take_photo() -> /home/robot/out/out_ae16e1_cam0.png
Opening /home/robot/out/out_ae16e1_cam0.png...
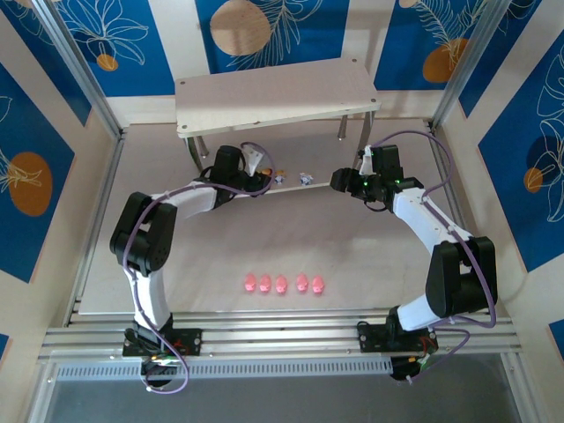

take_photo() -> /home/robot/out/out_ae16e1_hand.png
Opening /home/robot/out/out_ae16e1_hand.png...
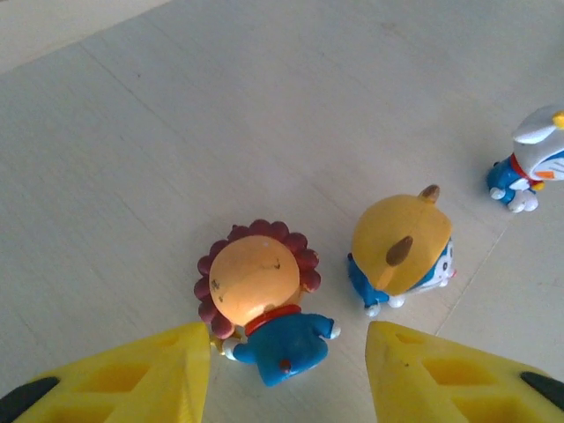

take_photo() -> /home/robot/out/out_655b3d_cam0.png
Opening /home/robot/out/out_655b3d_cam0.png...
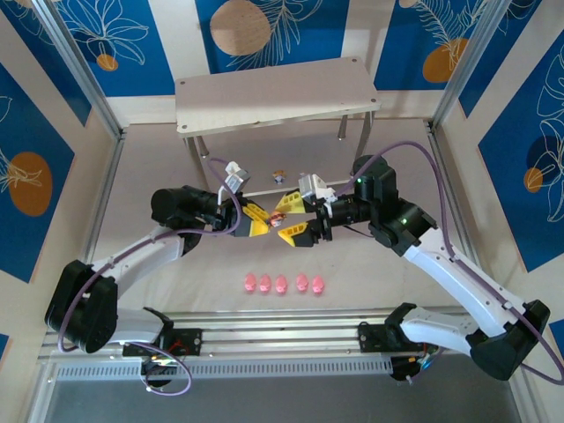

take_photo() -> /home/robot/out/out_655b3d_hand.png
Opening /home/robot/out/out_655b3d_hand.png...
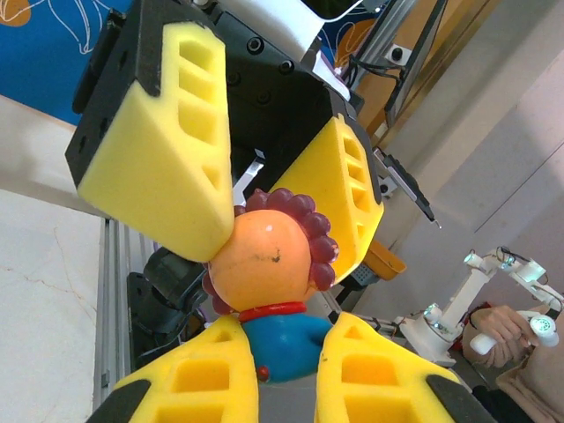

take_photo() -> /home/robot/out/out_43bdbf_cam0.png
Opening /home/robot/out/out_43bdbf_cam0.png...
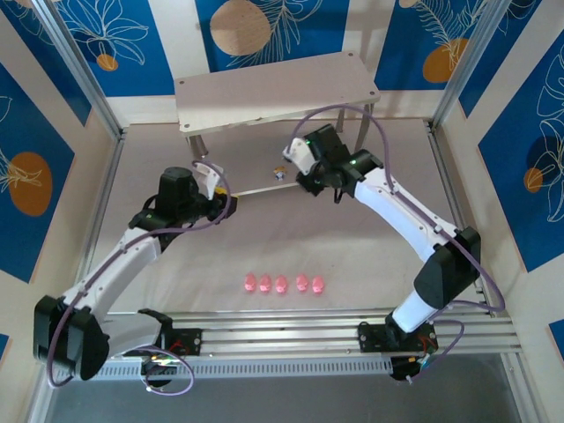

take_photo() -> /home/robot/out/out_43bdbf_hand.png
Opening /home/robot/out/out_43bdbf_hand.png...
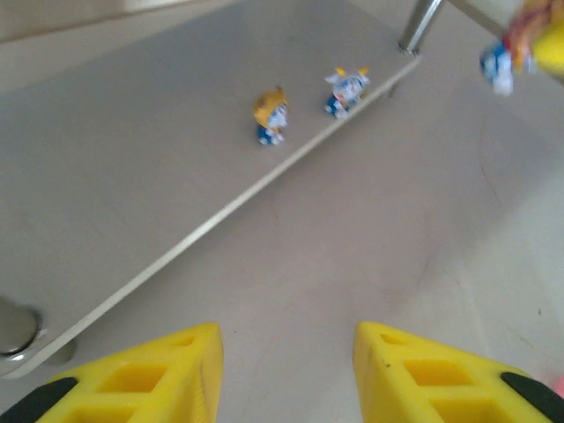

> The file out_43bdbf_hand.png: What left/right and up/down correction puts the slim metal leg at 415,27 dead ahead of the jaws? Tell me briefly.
146 millimetres right and 91 millimetres up, then it's aligned.
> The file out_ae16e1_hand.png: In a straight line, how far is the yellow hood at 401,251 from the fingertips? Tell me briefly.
My estimate: 38 millimetres.
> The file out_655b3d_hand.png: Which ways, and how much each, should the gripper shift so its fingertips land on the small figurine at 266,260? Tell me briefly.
That's 5 millimetres left, 27 millimetres up and 3 millimetres back.
